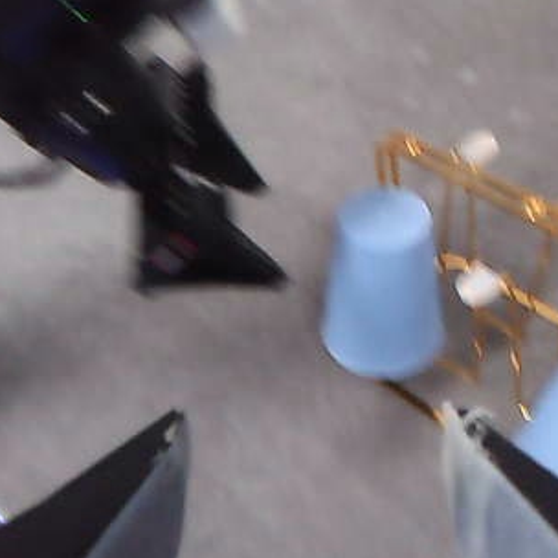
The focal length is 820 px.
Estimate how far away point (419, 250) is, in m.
0.480
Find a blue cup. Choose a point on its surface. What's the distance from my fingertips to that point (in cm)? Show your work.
Where the fingertips would meet: pixel (329, 430), depth ≈ 13.4 cm
Blue cup: pixel (382, 329), depth ≈ 50.7 cm
Forward = object depth − fingertip depth = 50.7 − 13.4 = 37.3 cm
Right of the fingertips ≈ 3.2 cm
Down from the fingertips ≈ 1.0 cm
Distance = √(forward² + right² + down²) = √(37.3² + 3.2² + 1.0²) = 37.5 cm
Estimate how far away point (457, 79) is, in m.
0.822
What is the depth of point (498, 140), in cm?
75.6
